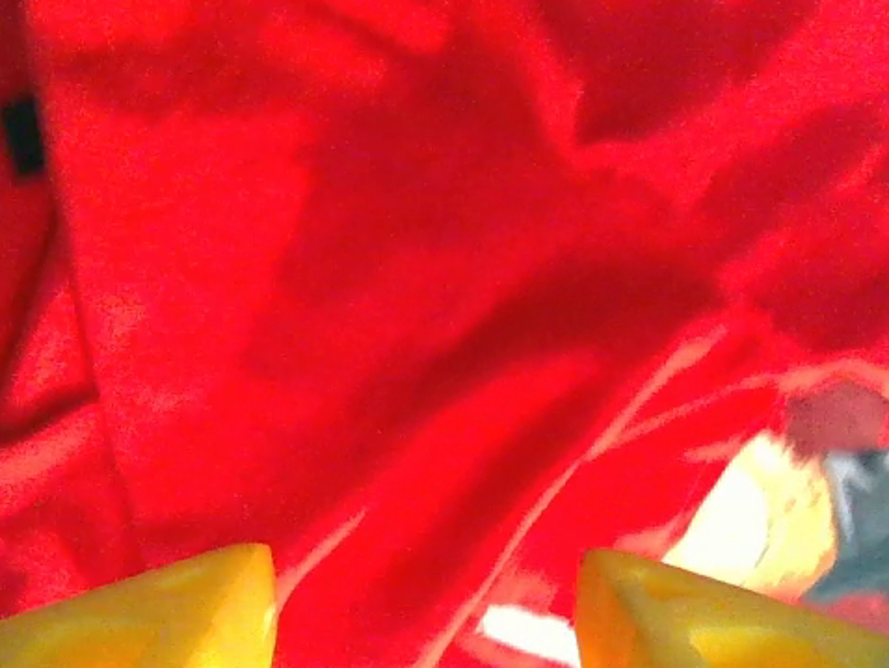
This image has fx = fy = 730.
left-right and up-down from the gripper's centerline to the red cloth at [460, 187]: 0.8 cm right / 2.3 cm up
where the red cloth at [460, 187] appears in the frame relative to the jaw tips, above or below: above
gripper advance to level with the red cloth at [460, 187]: 10.0 cm
